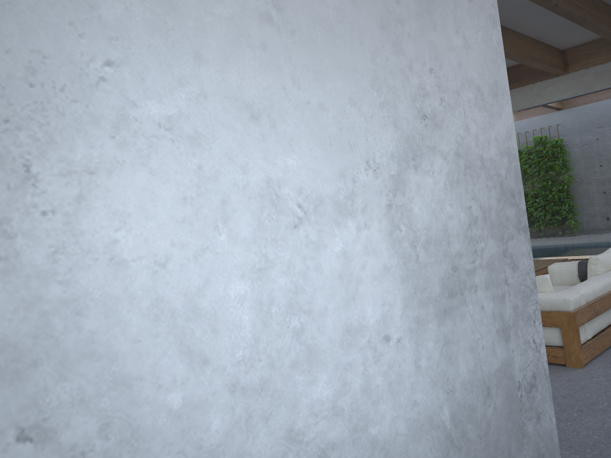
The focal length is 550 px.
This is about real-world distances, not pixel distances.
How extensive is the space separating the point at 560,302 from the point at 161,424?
12.7 feet

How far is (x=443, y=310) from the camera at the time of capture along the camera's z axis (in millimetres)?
1470

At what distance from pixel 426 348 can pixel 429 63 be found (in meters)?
0.77

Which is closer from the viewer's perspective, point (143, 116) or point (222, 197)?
point (143, 116)

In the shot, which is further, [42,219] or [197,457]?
[197,457]

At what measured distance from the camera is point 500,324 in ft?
5.44

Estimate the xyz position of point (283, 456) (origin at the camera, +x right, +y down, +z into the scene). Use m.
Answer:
(-0.04, 0.44, 1.08)

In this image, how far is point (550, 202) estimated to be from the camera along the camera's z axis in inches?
537

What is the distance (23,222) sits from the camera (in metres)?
0.81

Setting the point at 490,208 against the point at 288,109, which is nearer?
the point at 288,109

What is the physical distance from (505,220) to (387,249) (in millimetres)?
584

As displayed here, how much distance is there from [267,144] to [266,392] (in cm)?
49

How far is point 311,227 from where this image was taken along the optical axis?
3.87 feet

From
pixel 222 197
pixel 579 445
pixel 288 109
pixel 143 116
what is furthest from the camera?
pixel 579 445

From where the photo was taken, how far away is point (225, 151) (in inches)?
41.3

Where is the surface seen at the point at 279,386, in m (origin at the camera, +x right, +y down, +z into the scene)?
(-0.05, 0.31, 1.09)

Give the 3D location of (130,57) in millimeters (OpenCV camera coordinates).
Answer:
(-296, -291, 937)

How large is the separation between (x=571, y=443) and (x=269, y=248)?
260cm

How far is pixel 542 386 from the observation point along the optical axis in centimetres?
179

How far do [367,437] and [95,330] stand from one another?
0.67 meters

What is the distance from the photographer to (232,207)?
1050 mm

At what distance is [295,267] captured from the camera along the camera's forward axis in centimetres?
114

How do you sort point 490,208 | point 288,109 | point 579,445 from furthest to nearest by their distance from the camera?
point 579,445 > point 490,208 > point 288,109
